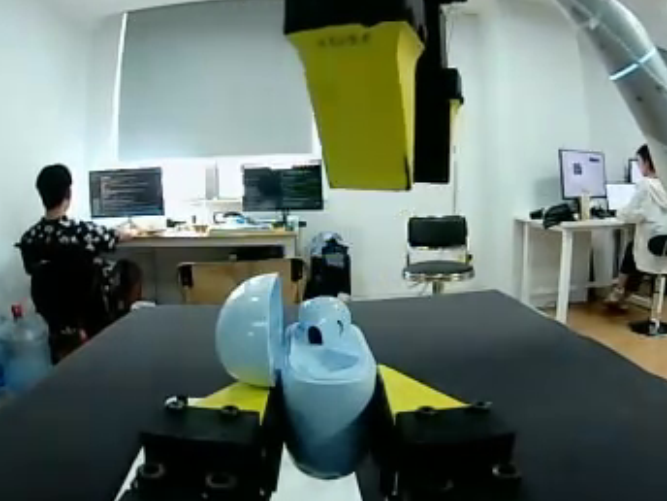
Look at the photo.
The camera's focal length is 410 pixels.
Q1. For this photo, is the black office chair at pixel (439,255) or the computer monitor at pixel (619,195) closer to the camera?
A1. the black office chair

